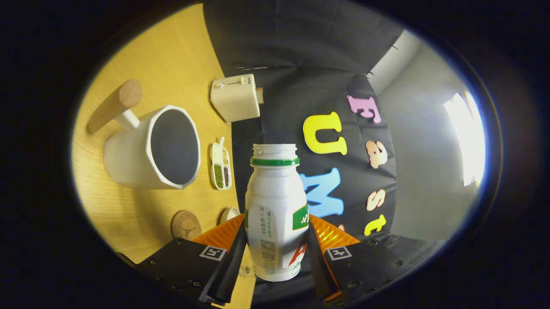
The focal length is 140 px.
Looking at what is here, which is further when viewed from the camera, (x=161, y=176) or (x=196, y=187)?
(x=196, y=187)

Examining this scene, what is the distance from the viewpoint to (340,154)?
3.028 ft

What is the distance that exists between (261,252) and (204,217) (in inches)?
11.19

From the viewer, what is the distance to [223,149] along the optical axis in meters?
0.563

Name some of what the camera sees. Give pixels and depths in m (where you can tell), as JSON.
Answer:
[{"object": "small white bowl", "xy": [230, 213], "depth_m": 0.442}, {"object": "white plastic bottle", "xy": [277, 210], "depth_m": 0.094}, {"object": "cream toaster", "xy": [236, 98], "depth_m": 0.521}, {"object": "large white cup", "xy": [152, 148]}, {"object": "round cork coaster", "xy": [186, 224], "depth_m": 0.219}, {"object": "wooden table", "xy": [172, 56]}]

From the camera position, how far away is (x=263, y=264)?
0.341ft

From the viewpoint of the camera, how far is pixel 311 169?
2.874 ft

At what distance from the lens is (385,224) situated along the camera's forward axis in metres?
0.851

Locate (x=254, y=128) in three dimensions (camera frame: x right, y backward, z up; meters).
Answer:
(-0.161, -0.906, 0.244)

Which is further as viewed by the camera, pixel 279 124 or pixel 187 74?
pixel 279 124

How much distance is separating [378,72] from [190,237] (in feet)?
8.581

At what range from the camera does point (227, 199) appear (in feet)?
1.684

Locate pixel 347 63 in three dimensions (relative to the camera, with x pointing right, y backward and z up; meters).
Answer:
(0.691, -0.951, 1.113)

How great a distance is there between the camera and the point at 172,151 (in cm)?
13.3

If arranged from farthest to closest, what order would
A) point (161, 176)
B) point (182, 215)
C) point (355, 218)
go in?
1. point (355, 218)
2. point (182, 215)
3. point (161, 176)

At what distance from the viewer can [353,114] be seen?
102.2 centimetres

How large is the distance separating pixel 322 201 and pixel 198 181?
0.737 meters

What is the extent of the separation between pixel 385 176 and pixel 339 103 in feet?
2.661
